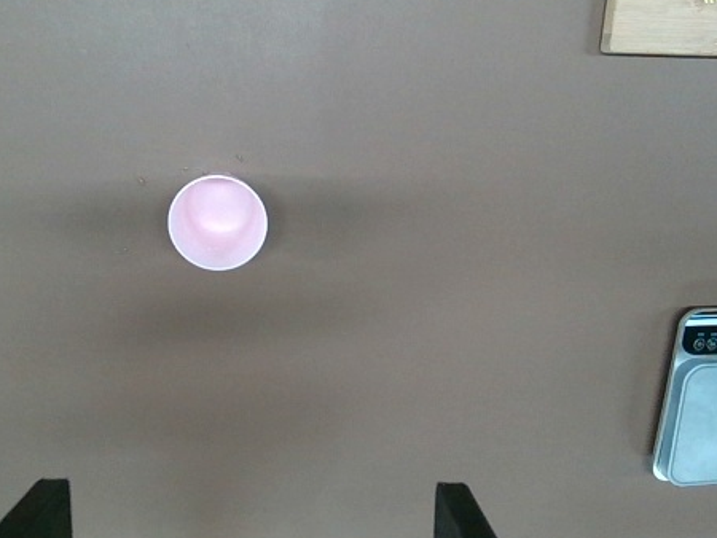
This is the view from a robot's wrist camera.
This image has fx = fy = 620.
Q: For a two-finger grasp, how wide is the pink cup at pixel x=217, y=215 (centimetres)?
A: 8.5 centimetres
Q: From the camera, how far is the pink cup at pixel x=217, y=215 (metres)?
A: 0.552 metres
